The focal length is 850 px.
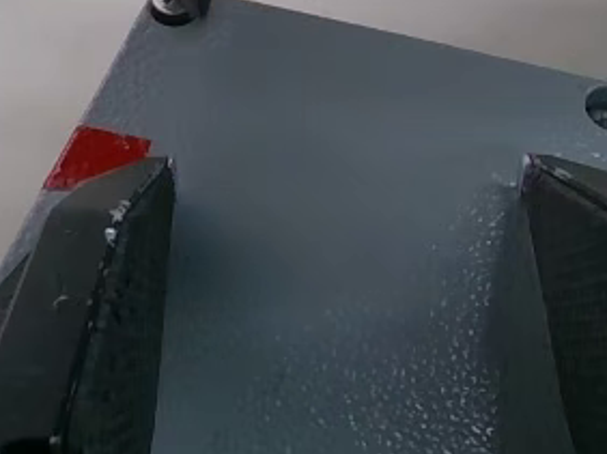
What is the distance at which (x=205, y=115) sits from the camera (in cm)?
11.1

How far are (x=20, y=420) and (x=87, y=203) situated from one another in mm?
27

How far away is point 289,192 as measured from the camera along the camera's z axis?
10.6 cm

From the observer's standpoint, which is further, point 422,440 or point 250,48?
point 250,48

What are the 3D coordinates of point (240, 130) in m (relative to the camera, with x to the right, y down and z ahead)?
(-0.008, -0.013, 0.110)

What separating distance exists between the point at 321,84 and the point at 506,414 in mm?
48

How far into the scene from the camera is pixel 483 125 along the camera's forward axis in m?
0.112

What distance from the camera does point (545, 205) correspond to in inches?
3.60

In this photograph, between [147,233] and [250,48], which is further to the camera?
[250,48]

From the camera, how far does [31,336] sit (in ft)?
0.209

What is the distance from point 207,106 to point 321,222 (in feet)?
0.073

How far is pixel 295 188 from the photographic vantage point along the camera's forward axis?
10.7 centimetres

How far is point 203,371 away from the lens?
9.0 centimetres

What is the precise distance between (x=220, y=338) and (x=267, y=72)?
1.47 inches

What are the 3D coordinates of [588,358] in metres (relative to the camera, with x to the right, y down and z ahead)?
(0.026, 0.012, 0.081)

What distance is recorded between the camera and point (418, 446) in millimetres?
89

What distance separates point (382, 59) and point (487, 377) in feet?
0.149

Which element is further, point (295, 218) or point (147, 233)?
point (295, 218)

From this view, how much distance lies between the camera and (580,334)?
0.274 feet

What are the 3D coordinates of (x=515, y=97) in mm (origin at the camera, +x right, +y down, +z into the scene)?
(28, -17, 114)

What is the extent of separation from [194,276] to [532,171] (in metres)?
0.041
